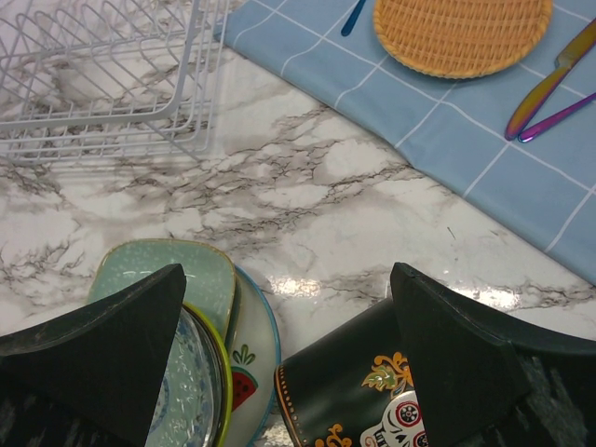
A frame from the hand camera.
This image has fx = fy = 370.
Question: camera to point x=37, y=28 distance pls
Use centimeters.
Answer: ~55.0 cm.

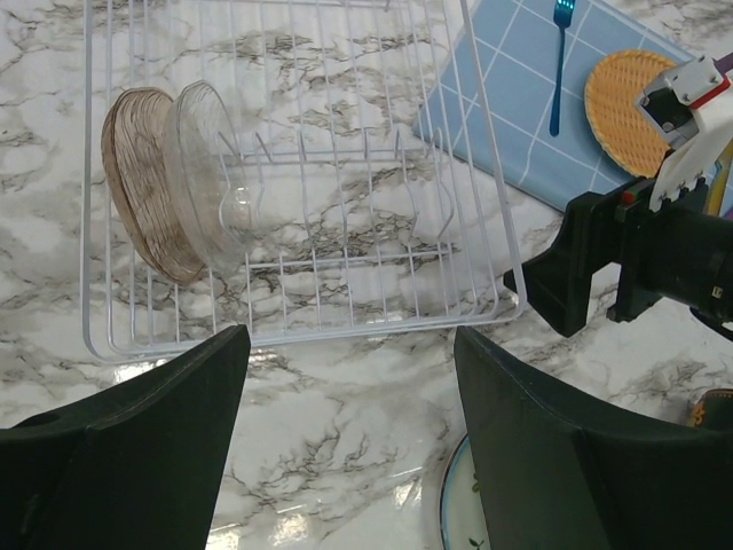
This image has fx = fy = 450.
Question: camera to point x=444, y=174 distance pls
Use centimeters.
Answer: ~48.1 cm.

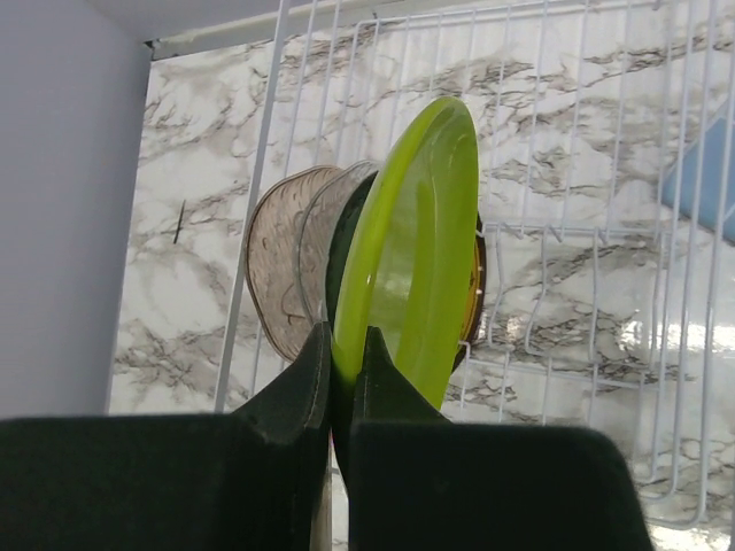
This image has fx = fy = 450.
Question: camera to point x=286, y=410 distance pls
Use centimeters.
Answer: ~8.0 cm.

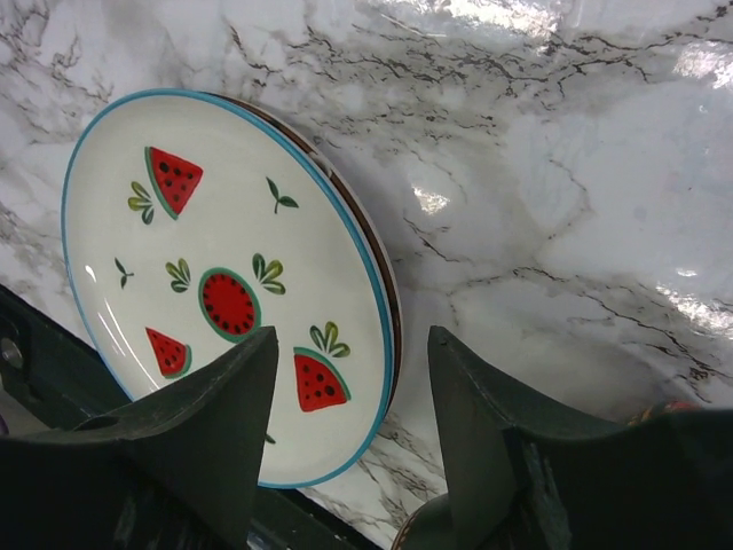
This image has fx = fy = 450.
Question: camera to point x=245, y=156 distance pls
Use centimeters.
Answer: ~19.0 cm.

